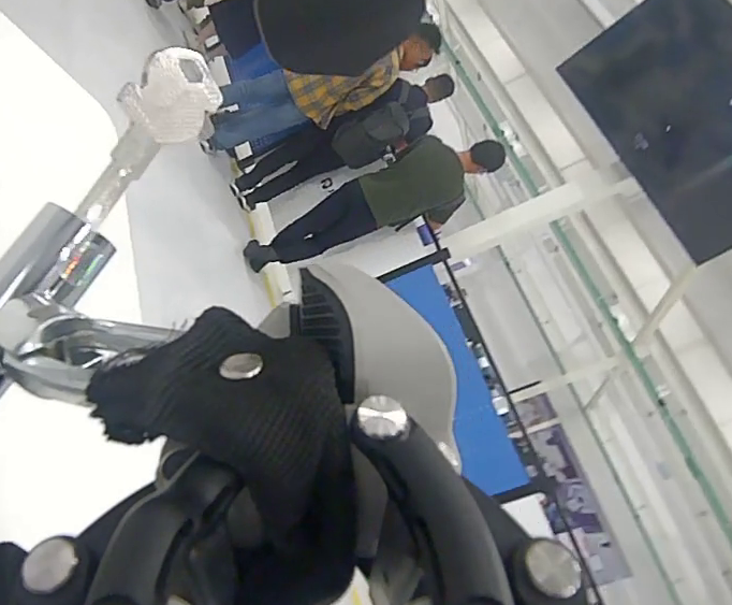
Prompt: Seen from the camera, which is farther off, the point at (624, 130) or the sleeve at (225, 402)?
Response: point at (624, 130)

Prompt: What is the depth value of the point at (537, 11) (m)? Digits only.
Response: 4.75

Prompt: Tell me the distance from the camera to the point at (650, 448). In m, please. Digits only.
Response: 4.65

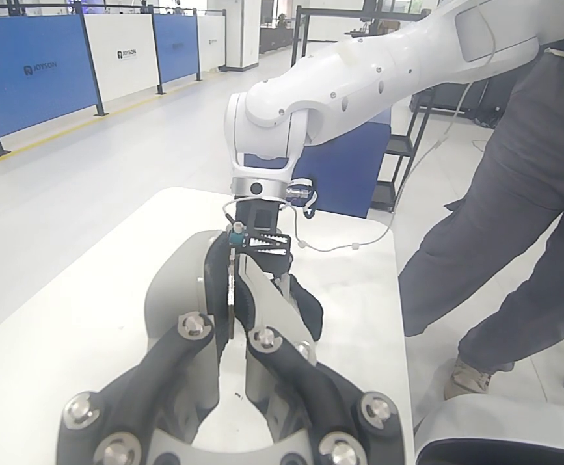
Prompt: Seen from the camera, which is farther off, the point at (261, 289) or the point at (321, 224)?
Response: point at (321, 224)

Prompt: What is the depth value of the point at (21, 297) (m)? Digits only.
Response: 1.21

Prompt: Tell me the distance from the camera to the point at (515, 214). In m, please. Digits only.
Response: 0.76

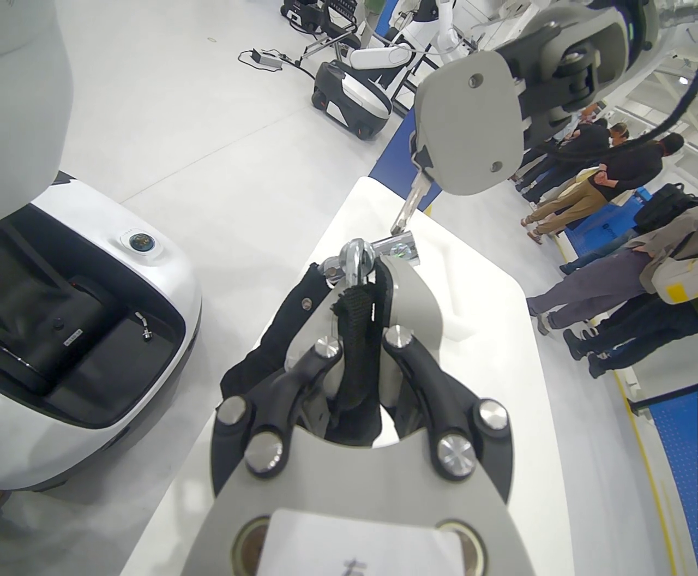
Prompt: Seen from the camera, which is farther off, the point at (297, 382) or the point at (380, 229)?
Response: point at (380, 229)

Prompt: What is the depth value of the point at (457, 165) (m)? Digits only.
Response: 0.13

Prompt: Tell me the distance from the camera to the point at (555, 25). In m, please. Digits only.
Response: 0.11

